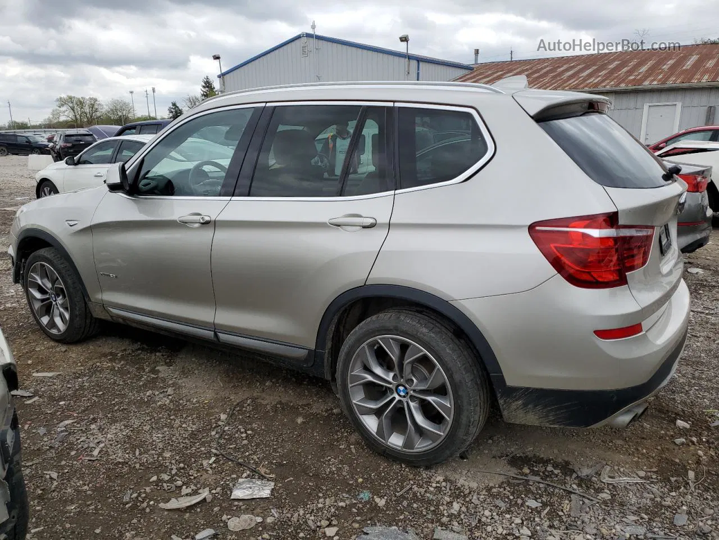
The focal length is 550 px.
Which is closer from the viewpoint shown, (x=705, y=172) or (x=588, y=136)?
(x=588, y=136)

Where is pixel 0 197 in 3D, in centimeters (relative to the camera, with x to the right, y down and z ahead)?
(-917, -184, 1415)

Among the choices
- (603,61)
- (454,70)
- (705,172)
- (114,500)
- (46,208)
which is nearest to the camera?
(114,500)

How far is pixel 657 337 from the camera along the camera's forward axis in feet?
7.72

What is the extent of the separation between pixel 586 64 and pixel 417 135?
2285 centimetres

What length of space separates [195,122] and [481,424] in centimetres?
245

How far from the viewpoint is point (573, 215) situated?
7.13ft

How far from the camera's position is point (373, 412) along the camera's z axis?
2.81 metres

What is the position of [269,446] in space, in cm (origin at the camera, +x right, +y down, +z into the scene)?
(-49, 95, 299)

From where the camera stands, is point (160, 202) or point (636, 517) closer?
point (636, 517)

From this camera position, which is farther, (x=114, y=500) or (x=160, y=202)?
(x=160, y=202)

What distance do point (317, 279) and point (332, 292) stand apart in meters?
0.11

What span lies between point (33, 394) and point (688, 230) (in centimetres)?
569

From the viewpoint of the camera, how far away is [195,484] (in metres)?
2.71

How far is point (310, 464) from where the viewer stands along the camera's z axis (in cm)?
283

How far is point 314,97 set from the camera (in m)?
3.00

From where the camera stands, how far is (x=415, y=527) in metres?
2.39

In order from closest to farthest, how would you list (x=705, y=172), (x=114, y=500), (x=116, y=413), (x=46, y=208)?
(x=114, y=500) < (x=116, y=413) < (x=46, y=208) < (x=705, y=172)

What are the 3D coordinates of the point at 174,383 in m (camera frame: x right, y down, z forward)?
(-1.26, 0.77, 3.76)

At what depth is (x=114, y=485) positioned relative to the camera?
270 cm

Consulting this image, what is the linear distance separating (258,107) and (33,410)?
2.31 m

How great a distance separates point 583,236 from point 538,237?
0.16 m

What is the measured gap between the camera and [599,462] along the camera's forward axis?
2801mm
